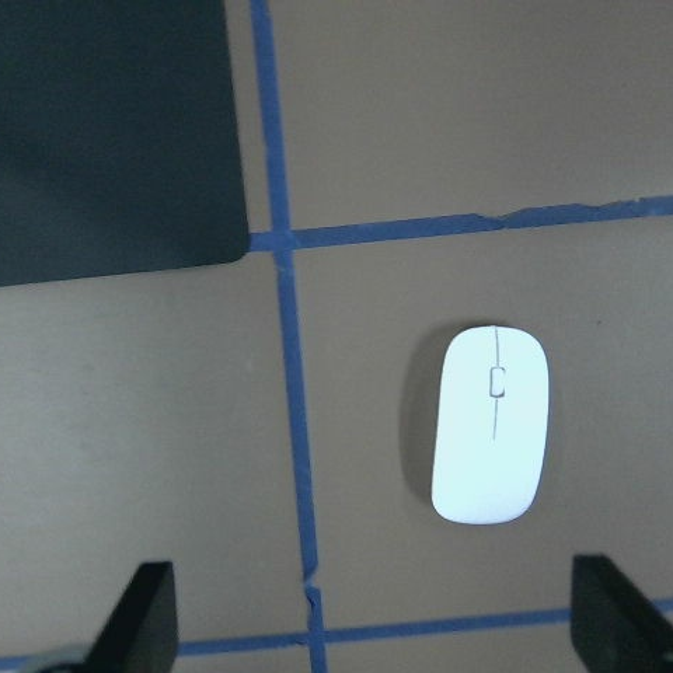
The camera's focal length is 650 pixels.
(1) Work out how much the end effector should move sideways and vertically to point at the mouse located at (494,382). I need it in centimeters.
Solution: 8.0 right, then 1.3 up
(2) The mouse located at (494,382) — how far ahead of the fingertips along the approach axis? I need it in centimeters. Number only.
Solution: 19.0
